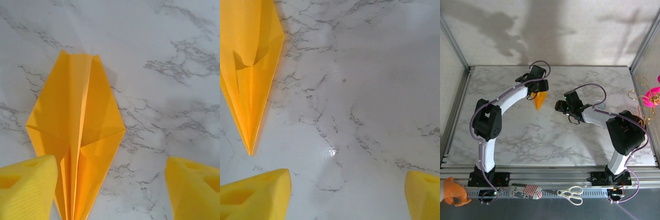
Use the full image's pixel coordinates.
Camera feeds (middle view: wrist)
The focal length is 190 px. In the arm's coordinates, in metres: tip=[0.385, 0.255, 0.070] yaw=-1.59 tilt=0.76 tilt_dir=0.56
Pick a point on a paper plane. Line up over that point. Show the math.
Paper plane: at (243, 54)
Going straight down, the gripper lands at: (382, 167)
Offset right in the image: about -0.148 m
Offset up in the image: about 0.113 m
Image right, in the arm's axes = (cos(yaw), sin(yaw)) = (cos(-1.59), sin(-1.59)) = (-0.019, -1.000)
Image up, in the arm's axes = (-sin(yaw), cos(yaw)) = (1.000, -0.019)
Move = offset right * image right + offset up * image up = -0.148 * (-0.019, -1.000) + 0.113 * (1.000, -0.019) = (0.116, 0.146) m
Target = tip + move = (0.385, 0.255) + (0.116, 0.146) = (0.501, 0.401) m
Distance to move = sqrt(0.116^2 + 0.146^2) = 0.186 m
Lined up already (within 0.02 m)? 0.186 >= 0.02, so no
